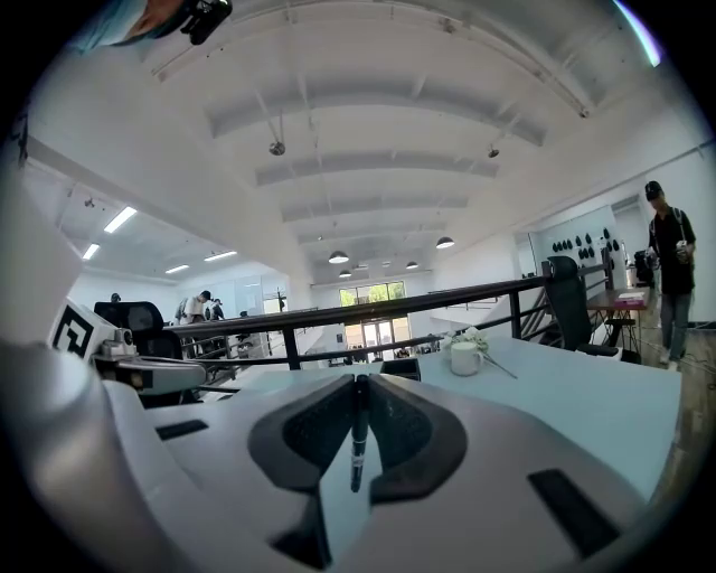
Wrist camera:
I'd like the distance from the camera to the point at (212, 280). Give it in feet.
~14.7 ft.

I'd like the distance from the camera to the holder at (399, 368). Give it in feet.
~1.3 ft.

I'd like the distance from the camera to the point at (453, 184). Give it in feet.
~12.5 ft.

